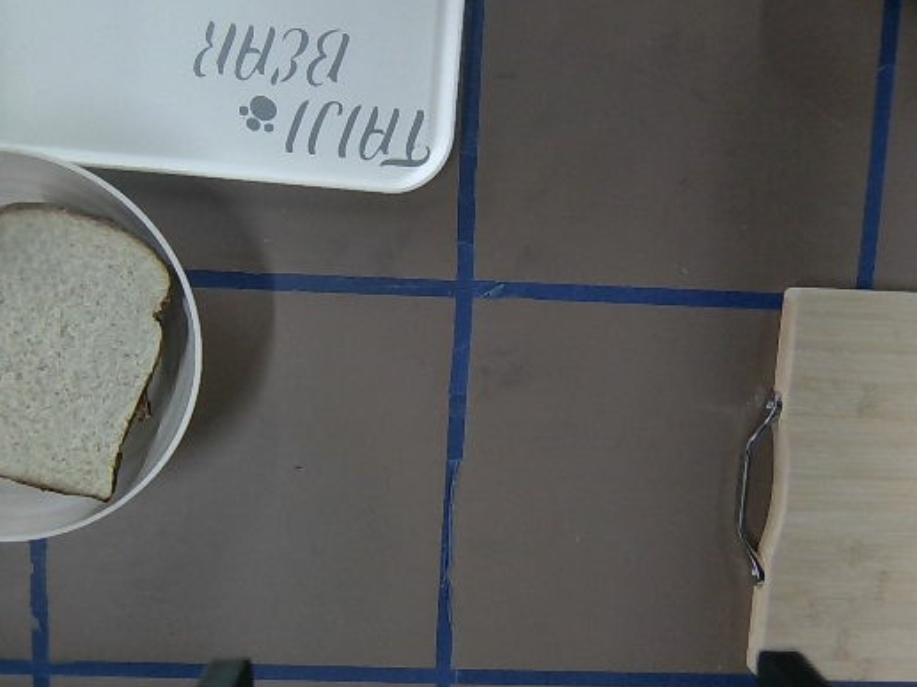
[request] Where does the bread at column 34, row 354 sit laterally compared with the fingertips, in millimeters?
[reply] Left 216 mm.
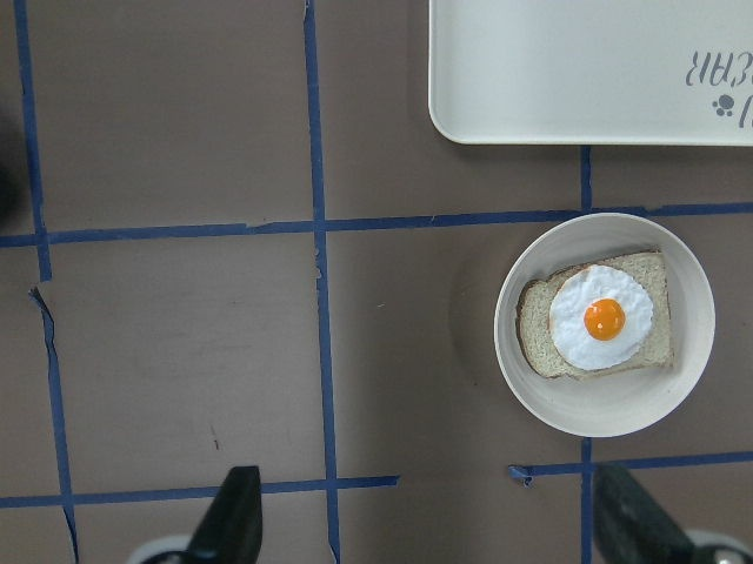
[request] Where does the bread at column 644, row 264 sit laterally compared with the fingertips, in millimeters?
[reply] Right 217 mm.
